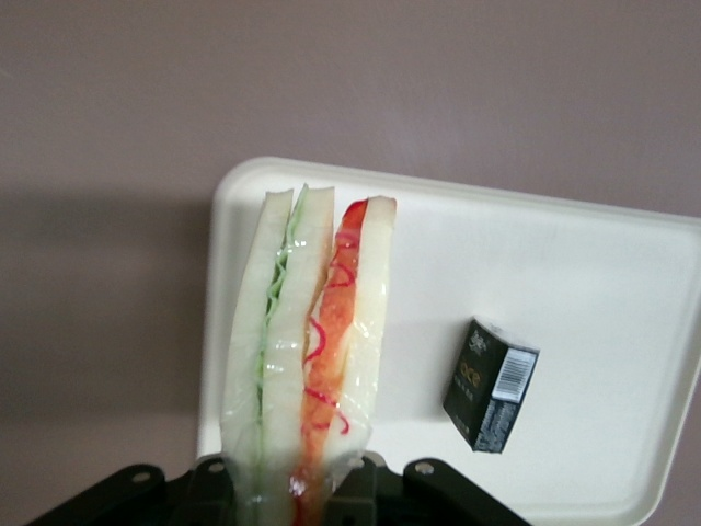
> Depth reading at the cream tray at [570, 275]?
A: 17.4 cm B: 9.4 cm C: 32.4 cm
C
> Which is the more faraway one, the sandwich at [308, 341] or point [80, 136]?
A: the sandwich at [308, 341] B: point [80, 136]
B
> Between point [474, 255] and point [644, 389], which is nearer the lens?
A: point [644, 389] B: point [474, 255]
B
